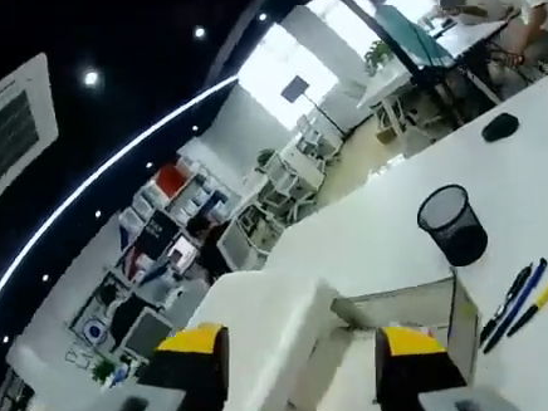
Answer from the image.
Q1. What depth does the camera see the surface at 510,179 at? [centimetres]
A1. 33.1 centimetres.

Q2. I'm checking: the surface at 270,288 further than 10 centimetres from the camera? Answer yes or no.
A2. Yes.

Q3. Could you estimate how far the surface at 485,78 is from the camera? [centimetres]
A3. 138.7 centimetres.

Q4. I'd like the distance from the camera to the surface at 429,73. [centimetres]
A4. 66.6 centimetres.

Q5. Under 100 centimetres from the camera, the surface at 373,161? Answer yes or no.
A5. No.

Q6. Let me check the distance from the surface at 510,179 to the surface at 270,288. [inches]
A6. 17.8 inches.

